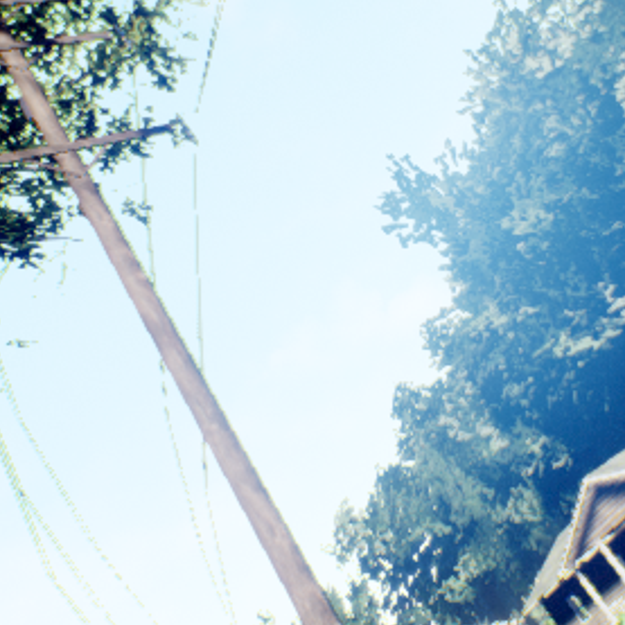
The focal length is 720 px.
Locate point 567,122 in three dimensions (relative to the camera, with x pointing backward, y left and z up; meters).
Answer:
(-14.00, -5.32, 3.97)

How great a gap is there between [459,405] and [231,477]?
64.2 meters

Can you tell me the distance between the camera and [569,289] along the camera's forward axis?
13678 mm

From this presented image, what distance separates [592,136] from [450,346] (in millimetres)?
5480

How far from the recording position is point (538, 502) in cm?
6087

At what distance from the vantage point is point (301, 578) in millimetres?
4999

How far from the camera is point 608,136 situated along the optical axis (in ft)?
45.9

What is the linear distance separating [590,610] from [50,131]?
4403cm

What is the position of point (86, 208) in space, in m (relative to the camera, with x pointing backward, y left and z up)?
(-6.67, 1.94, 0.98)

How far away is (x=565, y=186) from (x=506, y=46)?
331 centimetres

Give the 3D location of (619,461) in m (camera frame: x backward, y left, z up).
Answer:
(-32.87, -14.31, -6.69)

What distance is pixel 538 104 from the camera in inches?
562

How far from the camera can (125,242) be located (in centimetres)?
646

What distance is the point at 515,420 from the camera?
202 feet

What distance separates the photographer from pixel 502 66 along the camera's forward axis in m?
57.6

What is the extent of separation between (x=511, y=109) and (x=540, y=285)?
418 cm

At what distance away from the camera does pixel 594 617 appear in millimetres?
42253

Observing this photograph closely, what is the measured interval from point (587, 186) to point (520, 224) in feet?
5.91
